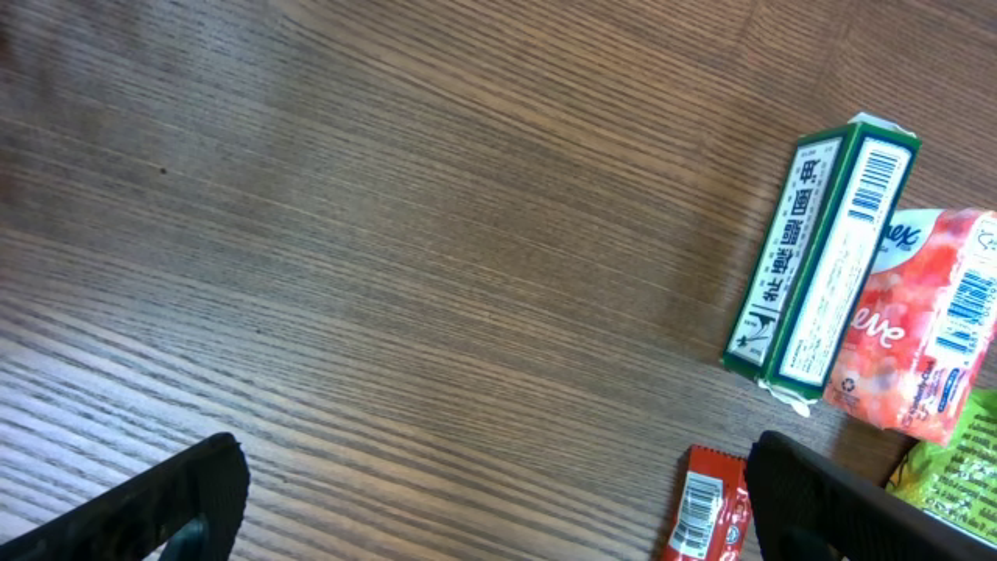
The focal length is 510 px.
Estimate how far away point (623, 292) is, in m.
0.20
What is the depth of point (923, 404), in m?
0.15
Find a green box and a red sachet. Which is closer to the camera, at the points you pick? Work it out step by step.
Green box: at (852, 161), depth: about 16.6 cm
Red sachet: at (714, 508), depth: about 20.4 cm
Compare the depths: 16.6 < 20.4
Closer to the camera: green box
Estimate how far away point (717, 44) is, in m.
0.19
